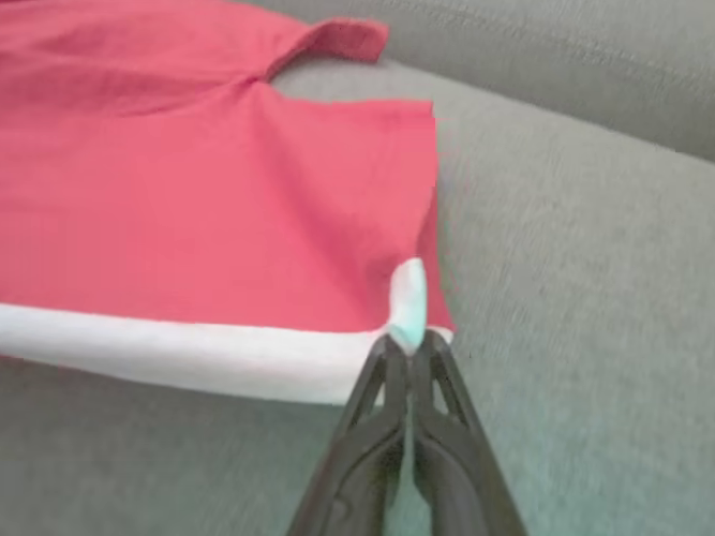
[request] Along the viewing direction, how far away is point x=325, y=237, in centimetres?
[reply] Around 18.2 cm.
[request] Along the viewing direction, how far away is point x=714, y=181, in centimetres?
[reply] Around 23.9 cm.
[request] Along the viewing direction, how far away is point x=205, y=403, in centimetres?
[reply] Around 15.3 cm.
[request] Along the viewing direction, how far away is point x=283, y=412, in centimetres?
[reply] Around 15.1 cm.
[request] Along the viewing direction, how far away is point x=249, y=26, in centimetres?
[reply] Around 29.0 cm.
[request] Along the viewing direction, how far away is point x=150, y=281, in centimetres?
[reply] Around 17.7 cm.
